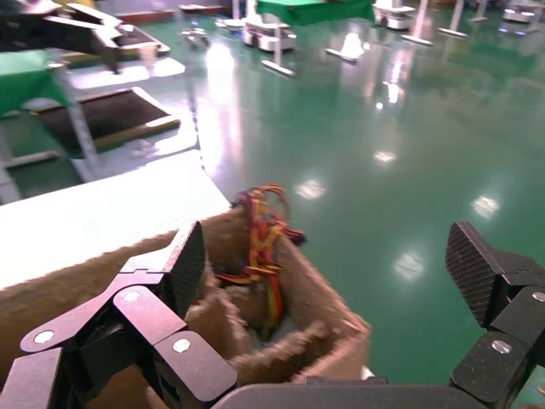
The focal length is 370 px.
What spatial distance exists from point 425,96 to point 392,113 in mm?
562

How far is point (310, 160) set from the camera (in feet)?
7.777

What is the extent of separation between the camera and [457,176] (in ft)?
7.286

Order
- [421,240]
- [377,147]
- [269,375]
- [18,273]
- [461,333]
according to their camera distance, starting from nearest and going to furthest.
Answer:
[269,375]
[18,273]
[461,333]
[421,240]
[377,147]

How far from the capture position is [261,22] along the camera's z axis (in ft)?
14.554

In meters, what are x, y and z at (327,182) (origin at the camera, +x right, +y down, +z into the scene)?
(0.327, -0.127, 2.172)

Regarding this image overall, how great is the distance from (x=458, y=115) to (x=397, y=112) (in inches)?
19.78

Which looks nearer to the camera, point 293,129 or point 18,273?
point 18,273

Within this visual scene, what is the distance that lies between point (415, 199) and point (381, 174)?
0.974 feet

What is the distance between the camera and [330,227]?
1859 mm

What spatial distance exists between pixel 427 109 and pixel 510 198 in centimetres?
123.3

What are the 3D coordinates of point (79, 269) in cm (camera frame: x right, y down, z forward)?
(-22.8, 7.7, 45.6)

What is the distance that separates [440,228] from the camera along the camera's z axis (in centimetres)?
183.9

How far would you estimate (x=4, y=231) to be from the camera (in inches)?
36.71

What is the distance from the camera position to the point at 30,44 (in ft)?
1.116

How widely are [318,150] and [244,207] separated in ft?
6.561

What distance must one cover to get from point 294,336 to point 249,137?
2.296 metres

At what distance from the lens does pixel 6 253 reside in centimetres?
87.5

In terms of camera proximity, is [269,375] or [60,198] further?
[60,198]

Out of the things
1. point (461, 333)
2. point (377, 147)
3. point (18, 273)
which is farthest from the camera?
point (377, 147)

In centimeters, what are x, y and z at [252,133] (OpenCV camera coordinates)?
(-13.5, -50.4, 266.1)

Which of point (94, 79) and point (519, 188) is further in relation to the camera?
point (519, 188)

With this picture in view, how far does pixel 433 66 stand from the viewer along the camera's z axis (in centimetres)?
389.3
